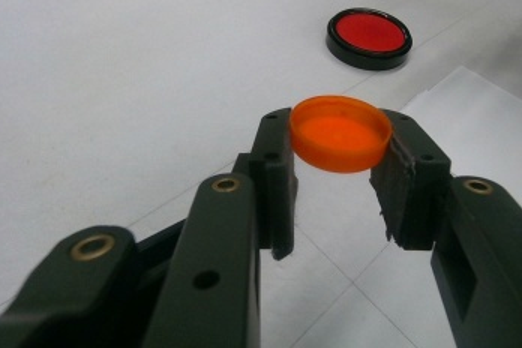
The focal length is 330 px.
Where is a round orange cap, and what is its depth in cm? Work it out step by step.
Pixel: (339, 131)
Endpoints: (291, 135), (392, 135)
Size in the image = 392 - 291 = 101 px
True size ~ 3.2 cm
Distance from the camera = focal length * true size / size in the image = 330 * 3.2 / 101 = 10.5 cm
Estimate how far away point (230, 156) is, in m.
0.185
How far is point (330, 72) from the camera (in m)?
0.241
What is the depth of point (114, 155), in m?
0.176
